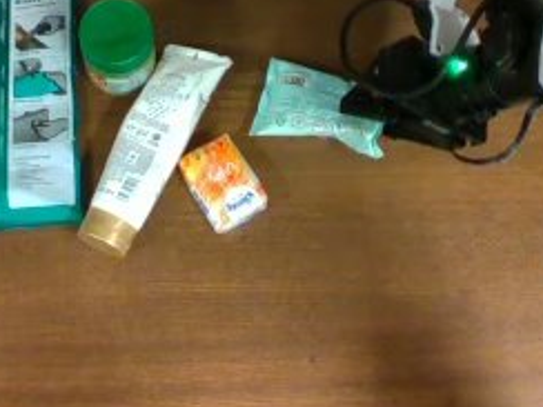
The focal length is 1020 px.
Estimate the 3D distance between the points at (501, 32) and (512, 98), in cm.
8.8
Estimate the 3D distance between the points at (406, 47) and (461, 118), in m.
0.07
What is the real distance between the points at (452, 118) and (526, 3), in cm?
15.5
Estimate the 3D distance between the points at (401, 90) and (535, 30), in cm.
15.3
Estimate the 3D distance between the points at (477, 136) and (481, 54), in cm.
8.2
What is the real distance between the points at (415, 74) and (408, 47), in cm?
2.3
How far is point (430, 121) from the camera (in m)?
0.83
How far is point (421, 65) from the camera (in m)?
0.83
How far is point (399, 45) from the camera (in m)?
0.84
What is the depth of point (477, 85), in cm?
79.0
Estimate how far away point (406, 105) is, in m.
0.81
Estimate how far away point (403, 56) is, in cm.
83.0
